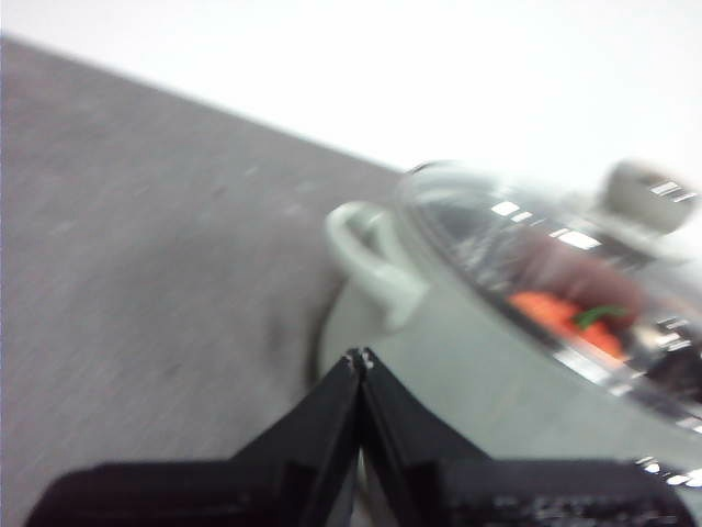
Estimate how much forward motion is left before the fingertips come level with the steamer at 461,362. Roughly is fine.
About 7 cm along the axis.

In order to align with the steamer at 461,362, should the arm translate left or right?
Right.

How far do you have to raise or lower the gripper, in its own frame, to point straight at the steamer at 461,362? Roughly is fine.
The gripper should go 4 cm down.

